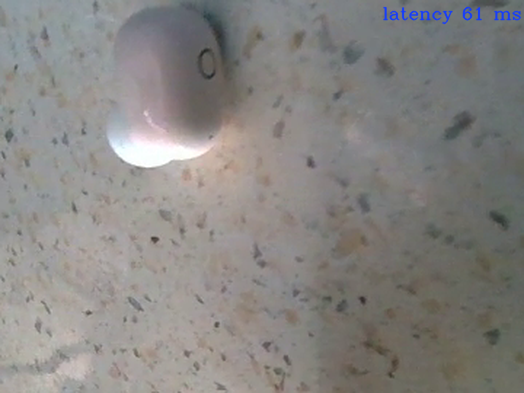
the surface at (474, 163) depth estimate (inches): 2.7
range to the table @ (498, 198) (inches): 2.7
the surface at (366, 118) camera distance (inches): 3.1
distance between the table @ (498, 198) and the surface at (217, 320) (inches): 2.4
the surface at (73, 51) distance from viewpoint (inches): 4.4
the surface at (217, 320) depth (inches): 4.3
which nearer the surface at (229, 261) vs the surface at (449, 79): surface at (449, 79)
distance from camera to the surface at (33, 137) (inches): 5.1
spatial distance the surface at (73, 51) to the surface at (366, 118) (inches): 2.4
